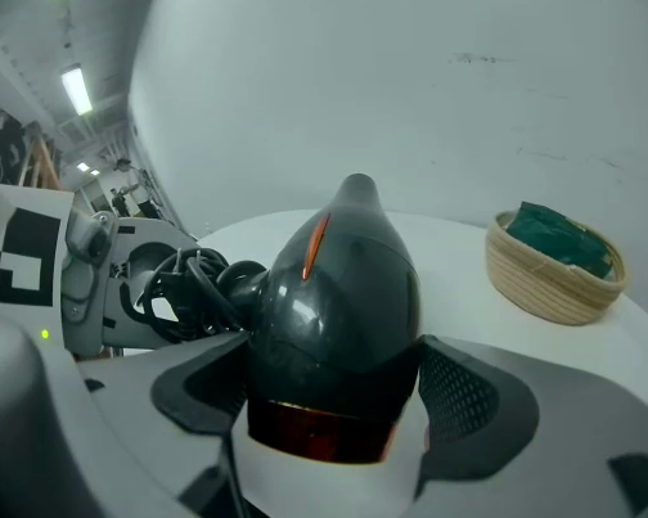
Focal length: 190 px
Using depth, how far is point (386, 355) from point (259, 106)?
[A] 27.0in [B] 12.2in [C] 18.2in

A

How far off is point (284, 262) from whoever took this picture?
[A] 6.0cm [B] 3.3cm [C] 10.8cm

C

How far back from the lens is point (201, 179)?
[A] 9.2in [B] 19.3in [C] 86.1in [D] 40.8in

D

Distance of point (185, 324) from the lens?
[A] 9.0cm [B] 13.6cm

B

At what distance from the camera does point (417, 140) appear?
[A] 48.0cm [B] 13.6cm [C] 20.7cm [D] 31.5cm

D

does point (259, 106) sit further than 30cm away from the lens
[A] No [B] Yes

B

